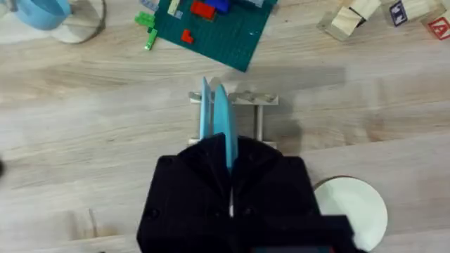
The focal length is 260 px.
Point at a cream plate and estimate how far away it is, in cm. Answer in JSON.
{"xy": [355, 206], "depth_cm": 36.8}
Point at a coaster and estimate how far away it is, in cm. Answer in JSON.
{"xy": [82, 24], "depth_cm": 38.8}
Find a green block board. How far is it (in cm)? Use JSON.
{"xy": [210, 28], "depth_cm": 38.1}
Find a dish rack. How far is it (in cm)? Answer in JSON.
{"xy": [264, 100], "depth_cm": 36.4}
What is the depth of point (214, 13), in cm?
36.7
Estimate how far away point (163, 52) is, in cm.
39.0
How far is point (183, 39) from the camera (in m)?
0.376
